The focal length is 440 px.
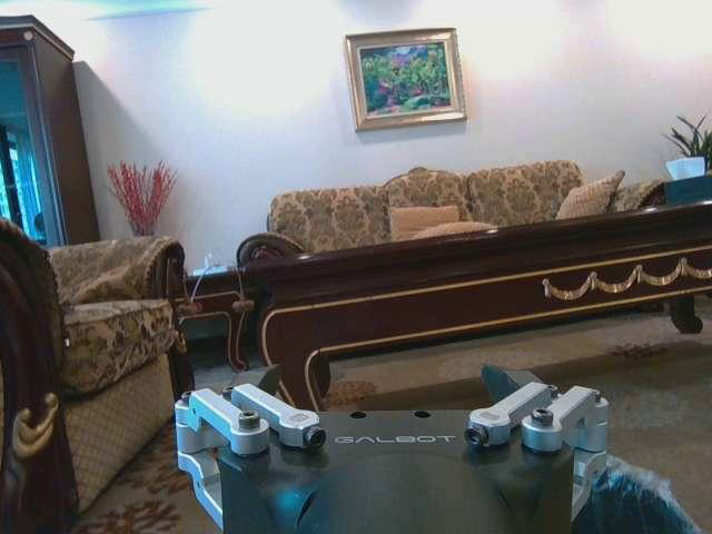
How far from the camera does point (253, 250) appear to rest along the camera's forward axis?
6.875ft

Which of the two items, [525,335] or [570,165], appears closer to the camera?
[525,335]

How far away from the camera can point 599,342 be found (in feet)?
5.996

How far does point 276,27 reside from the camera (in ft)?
9.803

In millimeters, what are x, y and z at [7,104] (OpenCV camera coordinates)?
(-2018, -973, 2498)

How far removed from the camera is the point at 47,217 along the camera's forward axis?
8.178 feet

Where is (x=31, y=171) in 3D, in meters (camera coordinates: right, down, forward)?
(-1.914, -0.594, 2.544)

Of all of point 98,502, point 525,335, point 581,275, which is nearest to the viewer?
point 581,275

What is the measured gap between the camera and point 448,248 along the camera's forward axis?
90.2 cm

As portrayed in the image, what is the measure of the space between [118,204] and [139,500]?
2.386 m

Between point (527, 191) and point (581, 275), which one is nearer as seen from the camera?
point (581, 275)

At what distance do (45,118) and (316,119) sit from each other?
1.606 meters

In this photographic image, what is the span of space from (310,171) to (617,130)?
7.478 feet

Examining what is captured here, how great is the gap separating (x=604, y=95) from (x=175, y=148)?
121.77 inches

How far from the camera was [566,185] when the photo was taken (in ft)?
9.284

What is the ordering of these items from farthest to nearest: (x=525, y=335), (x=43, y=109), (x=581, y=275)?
(x=43, y=109) → (x=525, y=335) → (x=581, y=275)

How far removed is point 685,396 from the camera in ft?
3.833

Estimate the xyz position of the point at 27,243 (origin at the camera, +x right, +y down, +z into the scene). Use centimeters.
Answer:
(-59.9, -5.4, 78.5)

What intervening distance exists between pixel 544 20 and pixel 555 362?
2724mm

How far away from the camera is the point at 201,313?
2.129 metres

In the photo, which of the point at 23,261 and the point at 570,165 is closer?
the point at 23,261

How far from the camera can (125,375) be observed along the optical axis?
3.777 feet

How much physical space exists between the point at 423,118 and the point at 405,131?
0.158 m
